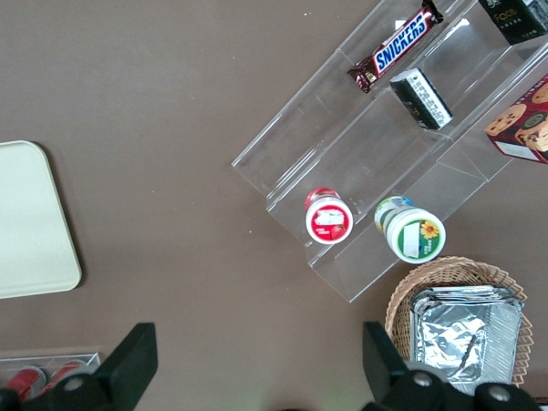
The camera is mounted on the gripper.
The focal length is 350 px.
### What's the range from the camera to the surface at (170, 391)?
About 0.690 m

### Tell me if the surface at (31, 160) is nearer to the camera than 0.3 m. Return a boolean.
False

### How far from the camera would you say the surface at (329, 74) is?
About 0.530 m

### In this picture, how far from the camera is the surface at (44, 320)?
About 0.661 m

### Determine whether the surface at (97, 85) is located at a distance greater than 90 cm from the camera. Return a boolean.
False

